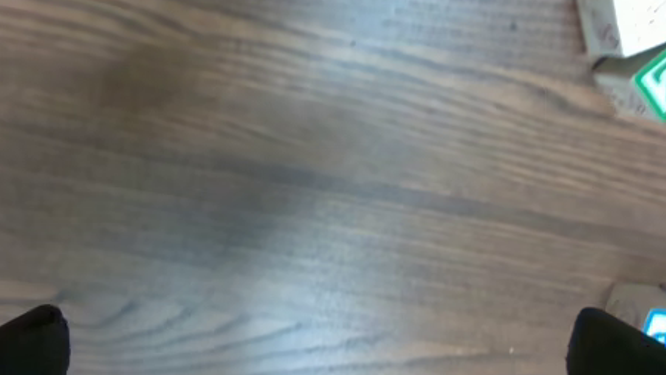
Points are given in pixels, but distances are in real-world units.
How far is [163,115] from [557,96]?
0.20 m

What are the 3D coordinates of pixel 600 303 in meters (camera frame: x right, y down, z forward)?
(0.160, 0.069, 0.297)

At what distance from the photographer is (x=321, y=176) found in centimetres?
25.2

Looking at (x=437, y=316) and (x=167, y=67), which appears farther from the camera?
(x=437, y=316)

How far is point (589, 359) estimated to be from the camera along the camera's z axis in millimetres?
90

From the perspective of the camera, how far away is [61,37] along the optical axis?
21.6cm

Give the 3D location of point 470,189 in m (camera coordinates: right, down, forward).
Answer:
(0.074, 0.001, 0.264)

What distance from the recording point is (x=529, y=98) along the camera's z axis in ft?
0.82

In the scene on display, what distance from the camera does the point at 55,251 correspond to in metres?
0.25

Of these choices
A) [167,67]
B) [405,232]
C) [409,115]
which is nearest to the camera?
[167,67]

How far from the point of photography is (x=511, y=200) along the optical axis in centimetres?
26.9

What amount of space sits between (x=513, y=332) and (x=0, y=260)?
29.4cm

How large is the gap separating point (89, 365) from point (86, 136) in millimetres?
136

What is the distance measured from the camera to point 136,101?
229mm

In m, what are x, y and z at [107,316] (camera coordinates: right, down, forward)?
(-0.126, 0.072, 0.265)

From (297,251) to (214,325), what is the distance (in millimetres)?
65

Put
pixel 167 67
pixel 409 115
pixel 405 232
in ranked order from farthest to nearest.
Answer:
pixel 405 232 > pixel 409 115 > pixel 167 67

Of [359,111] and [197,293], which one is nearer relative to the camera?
[359,111]

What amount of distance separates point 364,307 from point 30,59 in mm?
216

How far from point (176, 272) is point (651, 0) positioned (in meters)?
0.26

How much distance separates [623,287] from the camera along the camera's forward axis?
292 mm

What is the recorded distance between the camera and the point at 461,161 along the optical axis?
10.16 inches
